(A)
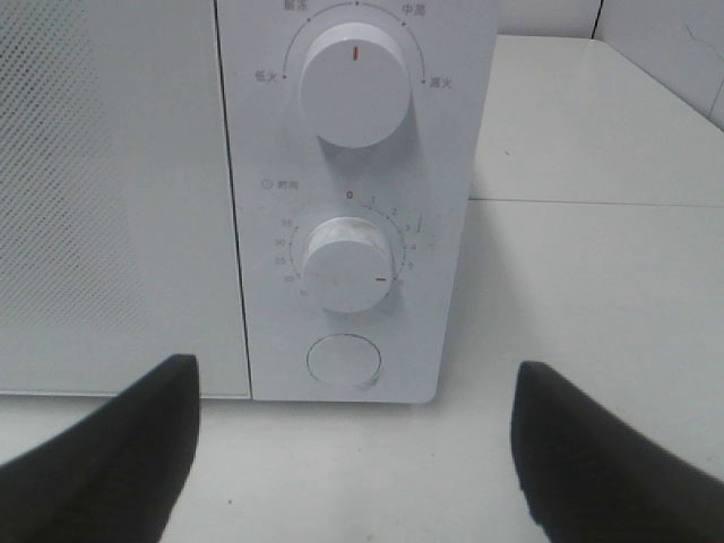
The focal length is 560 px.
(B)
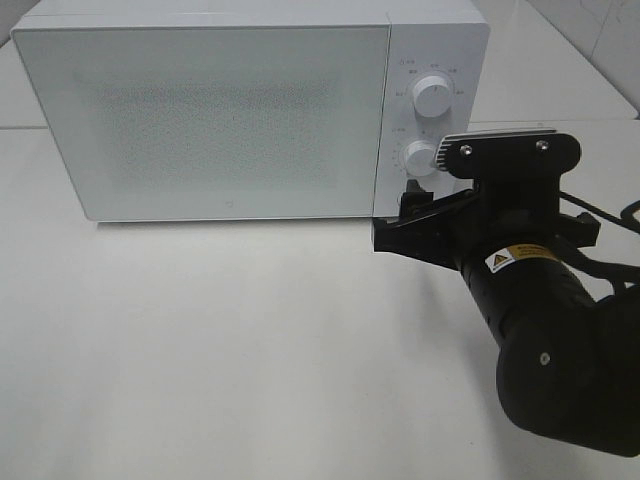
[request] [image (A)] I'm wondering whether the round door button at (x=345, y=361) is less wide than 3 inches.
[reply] yep
